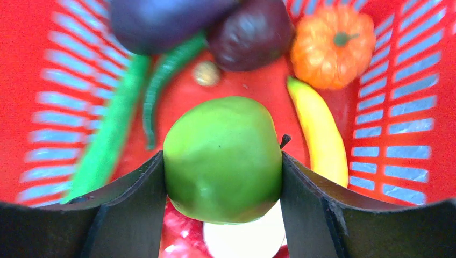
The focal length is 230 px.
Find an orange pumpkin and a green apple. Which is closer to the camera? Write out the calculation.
Orange pumpkin: at (332, 43), depth ≈ 21.0 cm
Green apple: at (223, 158), depth ≈ 11.1 cm
Compare the depths: 11.1 < 21.0
Closer to the camera: green apple
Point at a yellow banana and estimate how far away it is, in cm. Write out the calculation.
Position in the image: (321, 134)
Endpoints: (304, 136), (336, 126)
Apparent size = √((336 − 304)² + (136 − 126)²) = 34 px
Real size ≈ 3.1 cm
Depth = focal length × real size / apparent size = 230 × 3.1 / 34 = 21.0 cm
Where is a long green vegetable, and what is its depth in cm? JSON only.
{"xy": [110, 134], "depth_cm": 21.4}
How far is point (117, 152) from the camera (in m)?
0.23
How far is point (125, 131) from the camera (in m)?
0.24
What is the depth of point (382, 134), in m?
0.19
